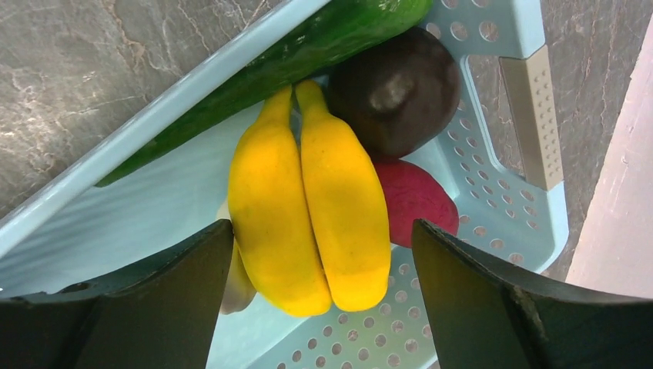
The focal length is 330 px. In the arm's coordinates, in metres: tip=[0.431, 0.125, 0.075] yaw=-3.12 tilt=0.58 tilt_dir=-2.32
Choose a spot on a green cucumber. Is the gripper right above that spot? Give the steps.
Green cucumber: at (352, 24)
Where the gripper would land: (321, 222)
Offset right in the picture ≈ 0.018 m
Offset up in the picture ≈ 0.080 m
Picture right, in the arm's axes = (cos(yaw), sin(yaw)) = (cos(-3.12), sin(-3.12)) = (-1.000, -0.022)
Picture up, in the arm's axes = (-sin(yaw), cos(yaw)) = (0.022, -1.000)
Move = offset right × picture right + offset up × picture up = 0.018 × (-1.000, -0.022) + 0.080 × (0.022, -1.000) = (-0.016, -0.080) m
Goal = tip + move = (0.431, 0.125) + (-0.016, -0.080) = (0.415, 0.045) m
Distance to move = √((-0.016)² + (-0.080)²) = 0.082 m
Lined up (within 0.02 m)? 0.082 ≥ 0.02, so no
